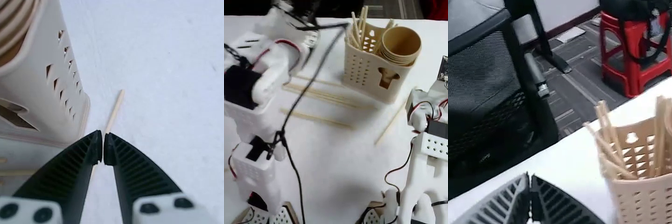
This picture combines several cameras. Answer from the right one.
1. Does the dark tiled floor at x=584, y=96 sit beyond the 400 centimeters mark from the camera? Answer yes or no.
no
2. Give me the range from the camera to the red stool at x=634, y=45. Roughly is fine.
From where the picture was taken, the red stool at x=634, y=45 is about 148 centimeters away.
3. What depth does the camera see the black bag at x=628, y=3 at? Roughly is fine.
Along the camera's viewing axis, the black bag at x=628, y=3 is 138 centimeters out.
